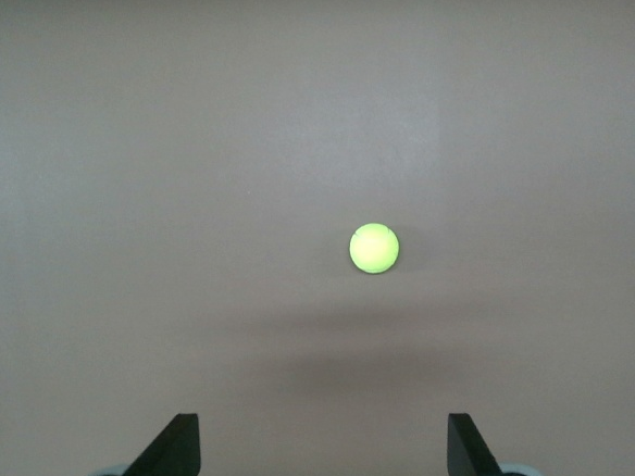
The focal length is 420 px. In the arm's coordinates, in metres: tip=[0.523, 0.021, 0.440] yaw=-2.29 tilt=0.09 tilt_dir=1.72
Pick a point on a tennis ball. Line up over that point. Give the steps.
Tennis ball: at (373, 242)
Where the gripper would land: (361, 260)
Offset right in the picture ≈ 0.016 m
Offset up in the picture ≈ 0.024 m
Picture right, in the arm's axes = (cos(yaw), sin(yaw)) = (cos(-2.29), sin(-2.29)) = (-0.659, -0.752)
Picture up, in the arm's axes = (-sin(yaw), cos(yaw)) = (0.752, -0.659)
Move = offset right × picture right + offset up × picture up = 0.016 × (-0.659, -0.752) + 0.024 × (0.752, -0.659) = (0.008, -0.028) m
Target = tip + move = (0.523, 0.021) + (0.008, -0.028) = (0.531, -0.007) m
Length of the move = √(0.008² + (-0.028)²) = 0.029 m
Lined up already (within 0.02 m)? 0.029 ≥ 0.02, so no
